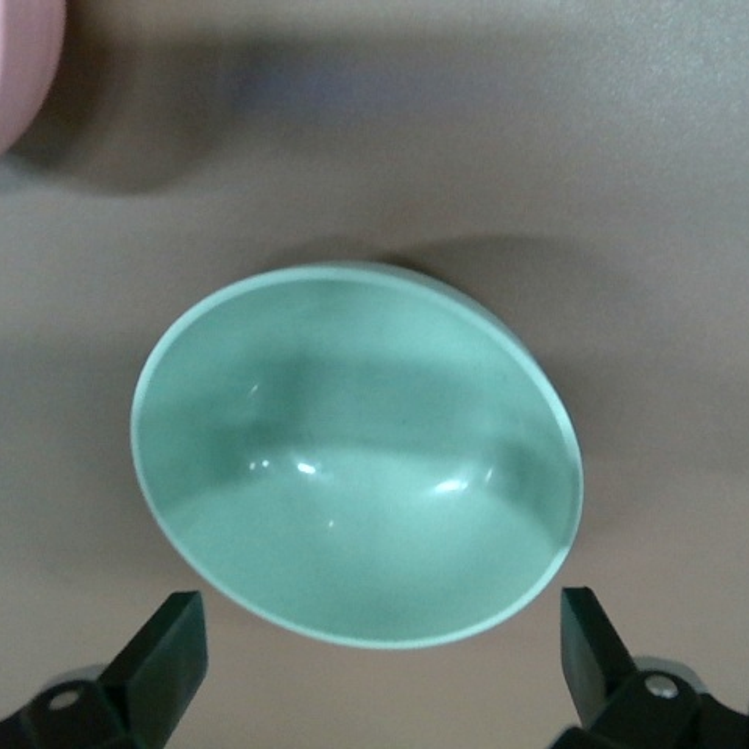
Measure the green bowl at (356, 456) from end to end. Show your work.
Actual span: about 13.8 cm
Edge pixels: (133, 456), (579, 456)
Span in pixels = 579 - 133 = 446 px
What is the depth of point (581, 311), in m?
0.208
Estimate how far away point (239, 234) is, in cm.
21.3
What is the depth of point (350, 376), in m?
0.225
